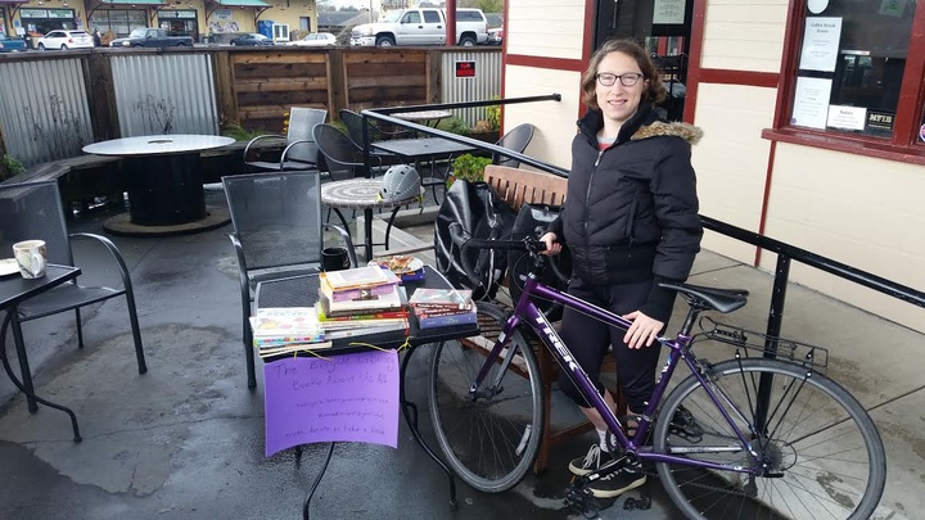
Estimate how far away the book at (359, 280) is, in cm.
239.3
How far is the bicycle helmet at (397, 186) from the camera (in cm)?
447.9
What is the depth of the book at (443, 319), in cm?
247.7
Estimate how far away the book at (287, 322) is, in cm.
229.7
